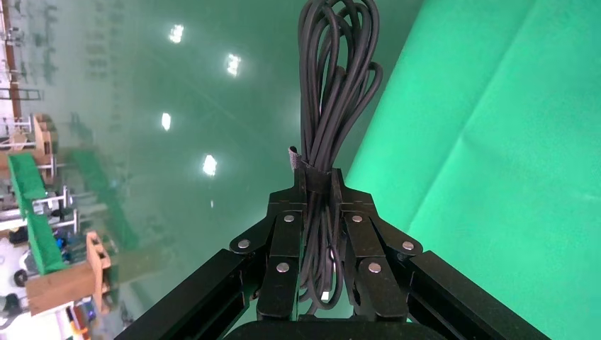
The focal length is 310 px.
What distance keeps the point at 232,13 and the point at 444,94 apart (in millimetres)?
419

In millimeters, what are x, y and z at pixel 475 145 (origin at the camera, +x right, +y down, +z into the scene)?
(202, -33, 357)

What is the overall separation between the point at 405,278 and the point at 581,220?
0.320 m

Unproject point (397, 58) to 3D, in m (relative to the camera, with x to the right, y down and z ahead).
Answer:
(0.123, -0.148, 0.393)

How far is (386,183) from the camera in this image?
43.7 cm

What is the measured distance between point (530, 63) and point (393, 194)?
0.214m

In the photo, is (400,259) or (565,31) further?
(565,31)

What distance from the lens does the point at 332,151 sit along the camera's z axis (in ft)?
0.515

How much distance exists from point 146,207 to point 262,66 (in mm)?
737

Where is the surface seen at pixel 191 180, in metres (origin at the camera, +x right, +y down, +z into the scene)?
(-0.287, 0.019, 0.803)

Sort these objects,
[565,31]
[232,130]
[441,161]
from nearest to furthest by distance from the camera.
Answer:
[565,31]
[441,161]
[232,130]

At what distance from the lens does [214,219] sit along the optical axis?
764 millimetres

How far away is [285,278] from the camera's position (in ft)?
0.298

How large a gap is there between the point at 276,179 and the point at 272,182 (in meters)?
0.014

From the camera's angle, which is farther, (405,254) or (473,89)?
(473,89)

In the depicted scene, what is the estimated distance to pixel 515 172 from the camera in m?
0.336

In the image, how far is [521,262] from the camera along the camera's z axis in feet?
1.144

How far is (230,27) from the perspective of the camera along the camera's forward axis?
0.583m

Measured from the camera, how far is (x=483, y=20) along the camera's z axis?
0.327 metres

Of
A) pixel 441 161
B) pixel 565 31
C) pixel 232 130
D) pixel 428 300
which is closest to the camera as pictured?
pixel 428 300

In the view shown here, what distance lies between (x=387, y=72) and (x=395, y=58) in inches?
0.79

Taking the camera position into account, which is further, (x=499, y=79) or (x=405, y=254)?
(x=499, y=79)

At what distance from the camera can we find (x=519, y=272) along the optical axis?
0.352 m
